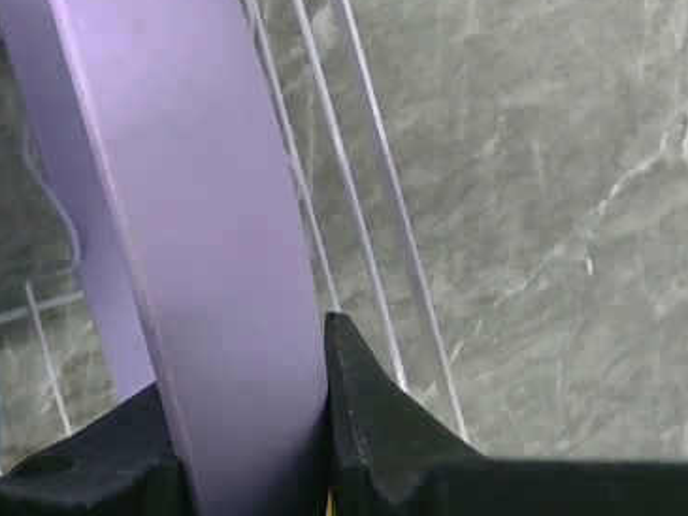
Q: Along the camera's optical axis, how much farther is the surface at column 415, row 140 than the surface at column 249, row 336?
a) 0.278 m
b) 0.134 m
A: a
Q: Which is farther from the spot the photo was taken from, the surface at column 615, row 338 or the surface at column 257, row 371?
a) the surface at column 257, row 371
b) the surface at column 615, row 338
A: b
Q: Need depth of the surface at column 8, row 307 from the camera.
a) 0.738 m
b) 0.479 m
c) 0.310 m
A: c
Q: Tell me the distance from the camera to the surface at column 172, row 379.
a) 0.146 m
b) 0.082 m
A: b
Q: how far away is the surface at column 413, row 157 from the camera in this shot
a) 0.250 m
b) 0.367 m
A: b
